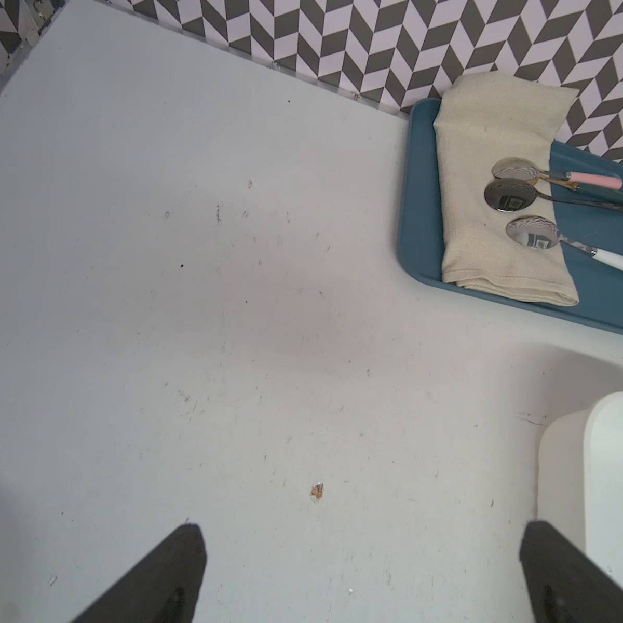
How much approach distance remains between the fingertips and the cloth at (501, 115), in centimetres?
38.1
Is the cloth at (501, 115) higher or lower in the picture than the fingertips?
higher
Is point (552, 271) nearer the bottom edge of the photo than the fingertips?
no
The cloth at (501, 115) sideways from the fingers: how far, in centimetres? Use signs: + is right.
18.8
